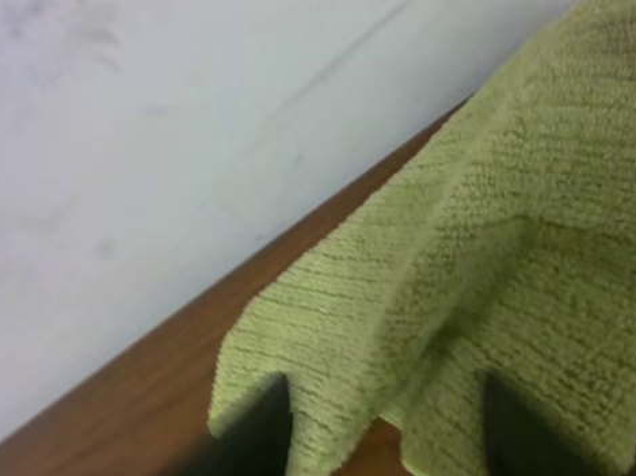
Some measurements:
horizontal and vertical gripper correction for the cloth near (600, 209): 51 mm to the right; 36 mm up
the cloth near (600, 209) forward distance from tips along the gripper's axis: 24 mm
